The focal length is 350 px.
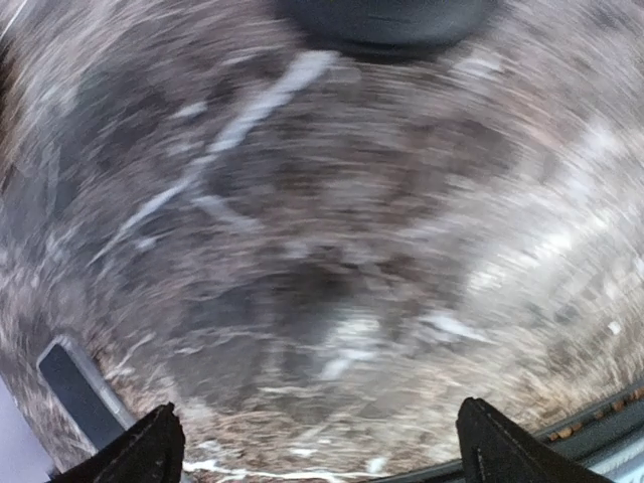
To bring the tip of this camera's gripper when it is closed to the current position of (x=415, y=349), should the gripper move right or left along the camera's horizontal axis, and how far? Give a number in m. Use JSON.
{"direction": "right", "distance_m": 0.043}

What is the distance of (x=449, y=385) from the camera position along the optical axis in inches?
5.70

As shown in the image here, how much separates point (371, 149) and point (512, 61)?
7.3 cm

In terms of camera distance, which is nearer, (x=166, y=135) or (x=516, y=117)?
(x=516, y=117)

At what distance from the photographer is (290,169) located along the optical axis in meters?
0.14

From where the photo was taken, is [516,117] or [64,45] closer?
[516,117]

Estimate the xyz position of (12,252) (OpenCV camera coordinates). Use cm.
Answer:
(-23.6, 0.7, 19.9)

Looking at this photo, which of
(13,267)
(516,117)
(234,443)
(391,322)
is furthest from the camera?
(13,267)

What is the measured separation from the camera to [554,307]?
0.13 metres

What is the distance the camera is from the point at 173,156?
15.2 cm

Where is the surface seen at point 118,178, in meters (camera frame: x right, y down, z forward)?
(-0.104, -0.034, 0.162)

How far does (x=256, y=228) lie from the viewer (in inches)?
5.91

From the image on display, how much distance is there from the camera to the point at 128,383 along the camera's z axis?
190 millimetres

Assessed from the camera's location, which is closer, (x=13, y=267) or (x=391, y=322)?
(x=391, y=322)

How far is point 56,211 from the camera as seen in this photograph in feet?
0.58

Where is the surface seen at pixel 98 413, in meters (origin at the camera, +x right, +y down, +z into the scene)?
(-0.152, 0.120, 0.190)

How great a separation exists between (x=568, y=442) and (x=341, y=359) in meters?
0.14

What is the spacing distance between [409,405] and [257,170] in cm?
13.0

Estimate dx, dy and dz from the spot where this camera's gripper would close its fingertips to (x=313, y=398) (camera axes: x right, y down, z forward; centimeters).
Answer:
(-0.3, 2.4, 6.8)

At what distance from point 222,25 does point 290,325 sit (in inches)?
5.66

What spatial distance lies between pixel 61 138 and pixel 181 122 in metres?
0.10

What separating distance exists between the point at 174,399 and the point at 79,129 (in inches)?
6.72

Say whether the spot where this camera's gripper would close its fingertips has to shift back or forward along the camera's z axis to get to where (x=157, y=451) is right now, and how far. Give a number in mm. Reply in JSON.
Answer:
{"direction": "back", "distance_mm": 18}

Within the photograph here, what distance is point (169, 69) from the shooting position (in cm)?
14.4

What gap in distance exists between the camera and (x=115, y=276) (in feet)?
0.57

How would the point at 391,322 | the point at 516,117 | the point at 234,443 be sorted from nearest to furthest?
the point at 516,117 < the point at 391,322 < the point at 234,443

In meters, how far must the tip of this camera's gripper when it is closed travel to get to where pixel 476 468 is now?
0.05
